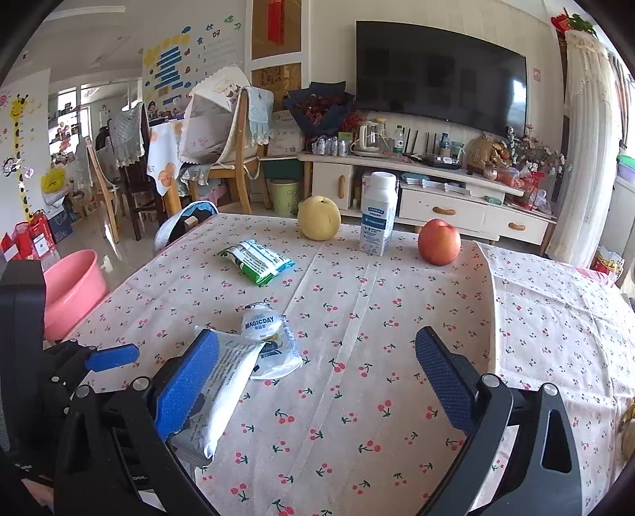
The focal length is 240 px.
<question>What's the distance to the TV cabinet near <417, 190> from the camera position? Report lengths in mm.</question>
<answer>I'd estimate 1293 mm.</answer>
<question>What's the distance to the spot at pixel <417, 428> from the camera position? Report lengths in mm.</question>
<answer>I'd estimate 165 mm.</answer>
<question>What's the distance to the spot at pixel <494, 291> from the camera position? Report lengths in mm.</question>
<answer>I'd estimate 266 mm.</answer>
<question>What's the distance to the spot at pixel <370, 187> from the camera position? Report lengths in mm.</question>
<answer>I'd estimate 366 mm.</answer>
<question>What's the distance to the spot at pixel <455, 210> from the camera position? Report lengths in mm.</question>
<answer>I'd estimate 1277 mm.</answer>
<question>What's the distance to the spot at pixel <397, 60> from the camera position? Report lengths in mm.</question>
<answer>I'd estimate 1097 mm.</answer>
